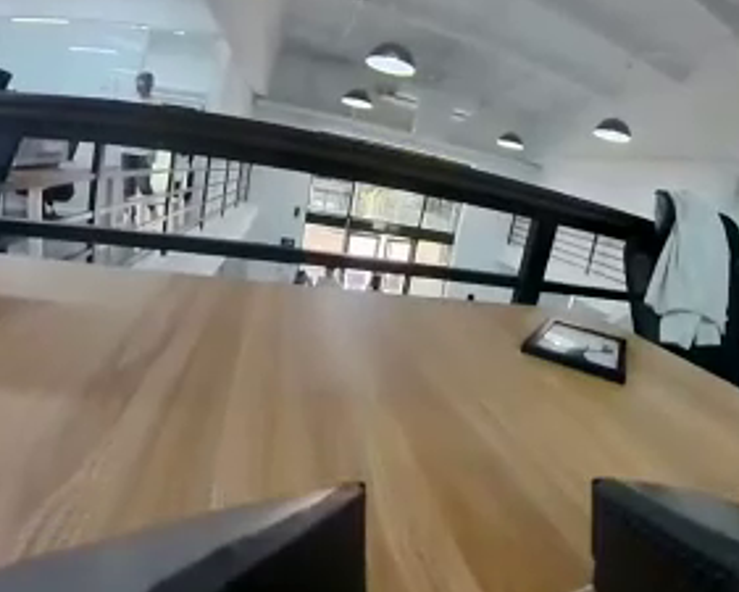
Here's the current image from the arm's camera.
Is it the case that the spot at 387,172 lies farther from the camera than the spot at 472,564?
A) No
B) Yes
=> B)
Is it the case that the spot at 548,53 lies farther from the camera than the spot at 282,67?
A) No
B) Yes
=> A)
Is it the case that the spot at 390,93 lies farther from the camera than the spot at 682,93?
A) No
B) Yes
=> B)
